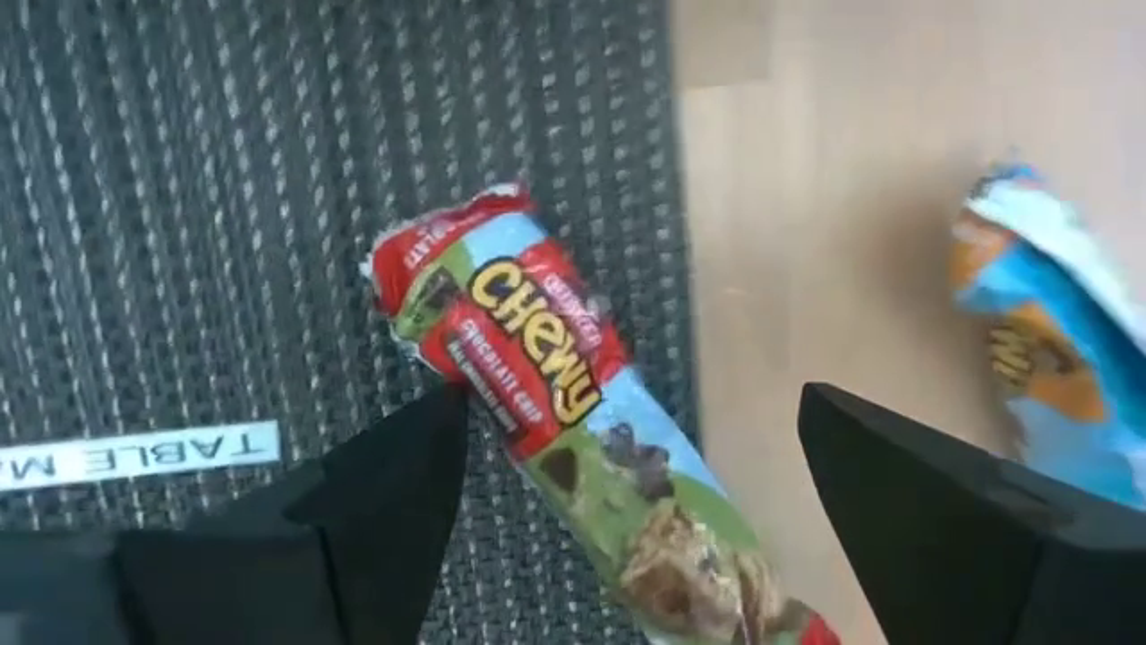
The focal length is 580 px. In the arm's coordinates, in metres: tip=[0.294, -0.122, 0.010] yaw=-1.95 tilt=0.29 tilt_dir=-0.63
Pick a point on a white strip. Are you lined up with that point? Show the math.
White strip: at (135, 454)
Going straight down, the gripper lands at: (625, 417)
Error right in the image: about -0.102 m
Error up in the image: about -0.012 m
Image right, in the arm's axes = (cos(yaw), sin(yaw)) = (cos(-1.95), sin(-1.95)) = (-0.370, -0.929)
Image up, in the arm's axes = (-sin(yaw), cos(yaw)) = (0.929, -0.370)
Move = error right * image right + error up * image up = -0.102 * (-0.370, -0.929) + (-0.012) * (0.929, -0.370) = (0.027, 0.099) m
New position = tip + move = (0.294, -0.122) + (0.027, 0.099) = (0.321, -0.023) m
Length of the move = sqrt(0.027^2 + 0.099^2) = 0.103 m
Lined up (within 0.02 m)? 0.103 >= 0.02, so no
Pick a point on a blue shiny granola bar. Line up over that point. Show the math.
Blue shiny granola bar: at (1039, 332)
Going straight down, the gripper lands at: (625, 417)
Error right in the image: about 0.079 m
Error up in the image: about 0.016 m
Image right, in the arm's axes = (cos(yaw), sin(yaw)) = (cos(-1.95), sin(-1.95)) = (-0.370, -0.929)
Image up, in the arm's axes = (-sin(yaw), cos(yaw)) = (0.929, -0.370)
Move = error right * image right + error up * image up = 0.079 * (-0.370, -0.929) + 0.016 * (0.929, -0.370) = (-0.014, -0.079) m
New position = tip + move = (0.294, -0.122) + (-0.014, -0.079) = (0.280, -0.201) m
Length of the move = sqrt((-0.014)^2 + (-0.079)^2) = 0.080 m
Lined up before moving (within 0.02 m)? 0.080 >= 0.02, so no
